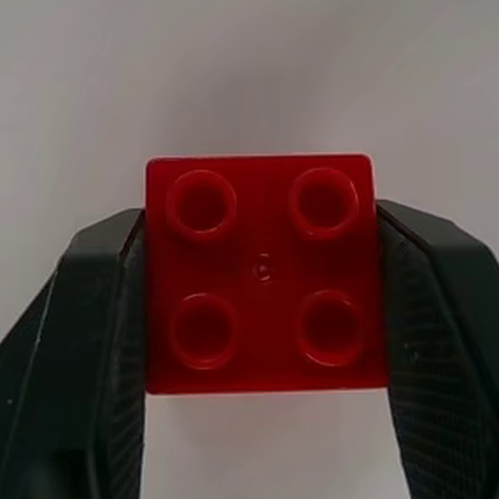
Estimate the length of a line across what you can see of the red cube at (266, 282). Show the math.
Physical size ≈ 3.0 cm
Endpoints: (264, 158), (268, 391)
Size in pixels = √((268 - 264)² + (391 - 158)²) = 233 px
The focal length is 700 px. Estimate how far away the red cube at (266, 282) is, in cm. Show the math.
Distance from the camera = focal length · physical size / size in pixels = 700 · 3.0 / 233 = 9.0 cm
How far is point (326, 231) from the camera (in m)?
0.089
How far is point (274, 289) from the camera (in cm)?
8.9
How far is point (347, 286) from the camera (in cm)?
8.9
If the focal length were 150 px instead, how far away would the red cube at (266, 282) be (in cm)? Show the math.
Distance from the camera = focal length · physical size / size in pixels = 150 · 3.0 / 233 = 1.9 cm
